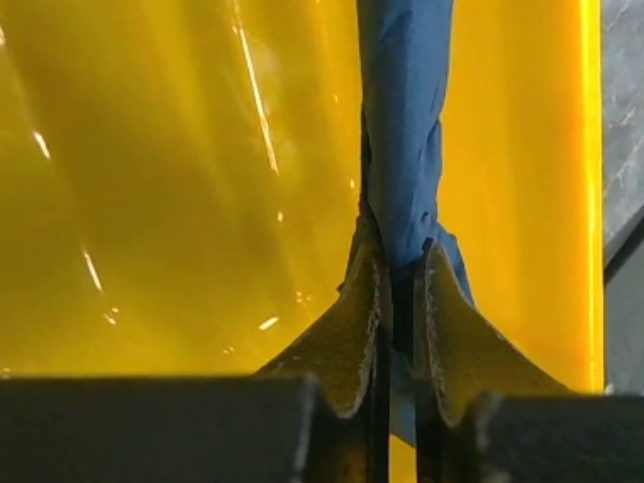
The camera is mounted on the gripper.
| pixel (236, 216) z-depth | 18.4 centimeters |
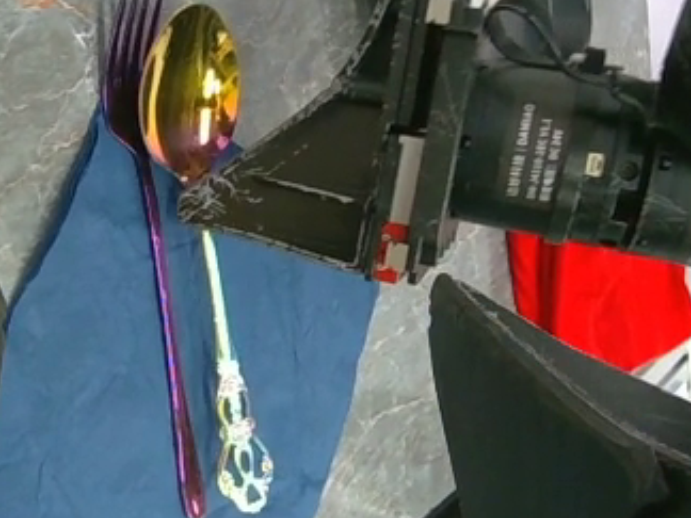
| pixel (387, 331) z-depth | 45.9 centimeters |
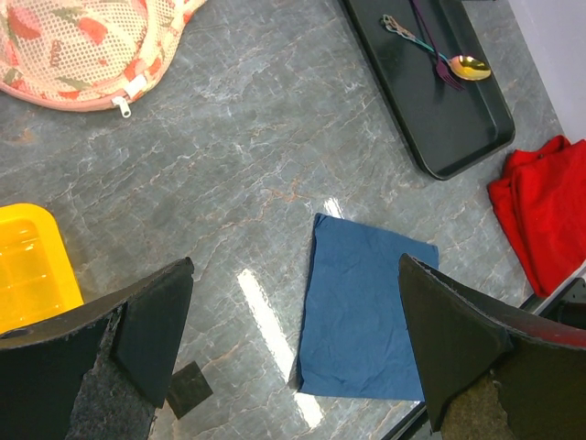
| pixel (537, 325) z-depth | 7.8 centimeters |
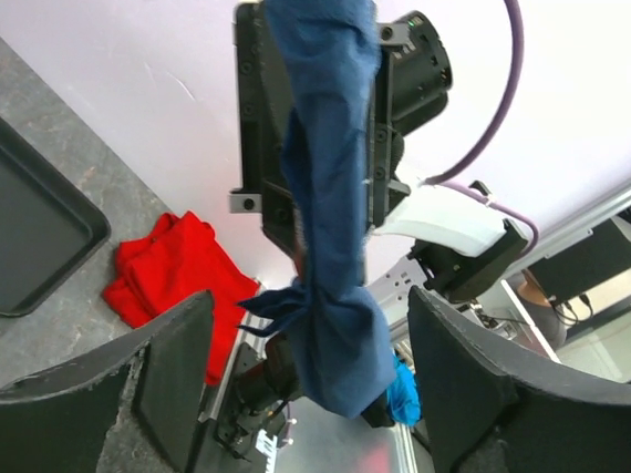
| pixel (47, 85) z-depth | 72.8 centimeters |
